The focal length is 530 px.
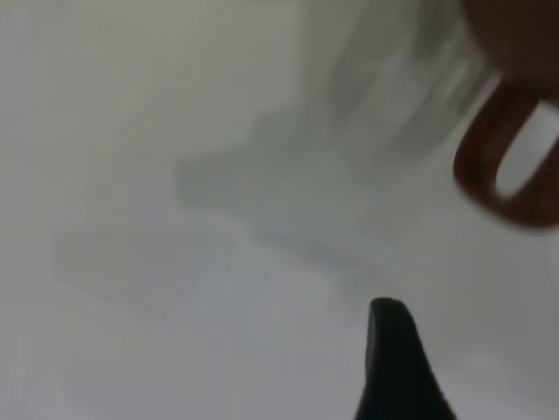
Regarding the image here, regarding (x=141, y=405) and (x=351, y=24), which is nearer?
(x=351, y=24)

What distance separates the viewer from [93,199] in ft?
0.78

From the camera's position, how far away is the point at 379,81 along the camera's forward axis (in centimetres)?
20.9

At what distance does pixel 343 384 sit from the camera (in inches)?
10.74

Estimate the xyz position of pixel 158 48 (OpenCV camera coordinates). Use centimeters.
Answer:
(-4.9, -6.5, 20.9)

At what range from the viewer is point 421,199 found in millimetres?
228

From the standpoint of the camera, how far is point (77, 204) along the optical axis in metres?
0.24

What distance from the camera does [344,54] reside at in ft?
0.67

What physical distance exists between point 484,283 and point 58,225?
19.4 centimetres

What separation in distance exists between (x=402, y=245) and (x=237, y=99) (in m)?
0.10

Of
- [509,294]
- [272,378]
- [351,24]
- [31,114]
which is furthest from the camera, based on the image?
[272,378]

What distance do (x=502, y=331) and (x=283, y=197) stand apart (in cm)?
12.2

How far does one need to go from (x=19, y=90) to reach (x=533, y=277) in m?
0.23

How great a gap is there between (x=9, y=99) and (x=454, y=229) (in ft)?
0.64

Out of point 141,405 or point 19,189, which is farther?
point 141,405

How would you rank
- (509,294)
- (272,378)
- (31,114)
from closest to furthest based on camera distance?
(31,114), (509,294), (272,378)

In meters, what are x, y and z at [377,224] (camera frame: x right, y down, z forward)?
(0.040, 0.003, 0.234)

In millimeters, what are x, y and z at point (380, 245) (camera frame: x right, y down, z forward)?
(42, 13, 239)

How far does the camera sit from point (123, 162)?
23.0 cm

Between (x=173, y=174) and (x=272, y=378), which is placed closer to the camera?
(x=173, y=174)

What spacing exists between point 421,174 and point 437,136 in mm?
17

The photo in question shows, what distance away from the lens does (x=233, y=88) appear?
214mm

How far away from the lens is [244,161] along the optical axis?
0.23 metres
